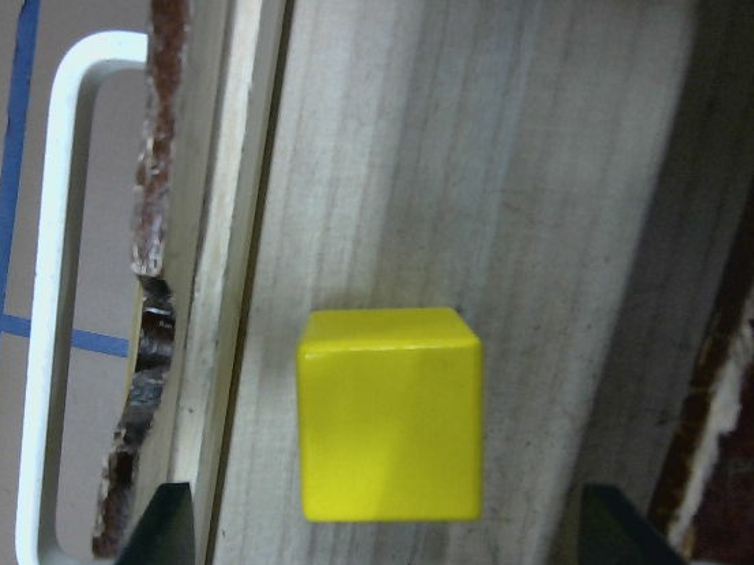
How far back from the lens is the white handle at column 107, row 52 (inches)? The camera is 6.5 inches from the white handle at column 107, row 52.
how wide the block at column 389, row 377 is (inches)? 1.9 inches
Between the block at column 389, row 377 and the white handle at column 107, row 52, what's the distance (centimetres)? Around 11.1 centimetres, point to point.
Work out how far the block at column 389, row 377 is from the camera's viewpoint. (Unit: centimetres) I'd say 16.5 centimetres.
